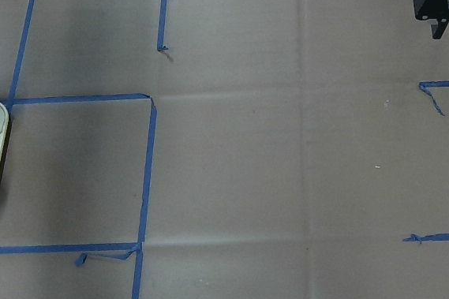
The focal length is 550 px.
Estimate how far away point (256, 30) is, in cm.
93.8
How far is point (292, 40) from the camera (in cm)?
92.0
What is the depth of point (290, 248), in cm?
78.1
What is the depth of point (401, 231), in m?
0.784
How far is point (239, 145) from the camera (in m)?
0.854
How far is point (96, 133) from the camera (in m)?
0.872
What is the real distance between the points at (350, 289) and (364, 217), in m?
0.102
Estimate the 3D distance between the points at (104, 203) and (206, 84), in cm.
23.9
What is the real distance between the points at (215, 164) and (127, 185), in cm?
13.6
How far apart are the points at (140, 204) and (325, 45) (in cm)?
38.5
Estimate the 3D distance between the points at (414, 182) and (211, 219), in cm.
30.2
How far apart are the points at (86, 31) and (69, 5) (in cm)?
7.3
